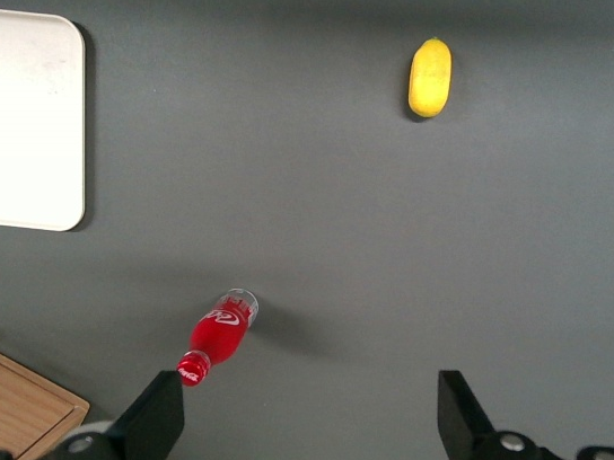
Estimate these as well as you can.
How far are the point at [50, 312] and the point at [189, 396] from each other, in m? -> 0.226m
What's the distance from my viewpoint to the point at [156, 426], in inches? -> 4.9in
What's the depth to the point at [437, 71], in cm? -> 48.2cm
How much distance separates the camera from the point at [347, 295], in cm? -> 58.6cm
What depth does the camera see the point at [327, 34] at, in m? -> 0.531m
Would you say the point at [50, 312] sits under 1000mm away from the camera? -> yep
